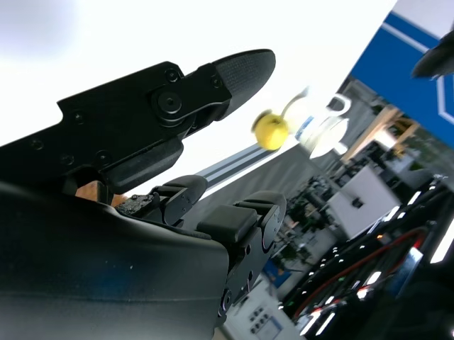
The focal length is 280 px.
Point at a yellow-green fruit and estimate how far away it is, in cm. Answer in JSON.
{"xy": [270, 127], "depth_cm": 47.0}
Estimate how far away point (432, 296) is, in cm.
321.9
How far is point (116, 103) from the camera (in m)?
0.075
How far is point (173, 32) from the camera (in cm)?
25.0
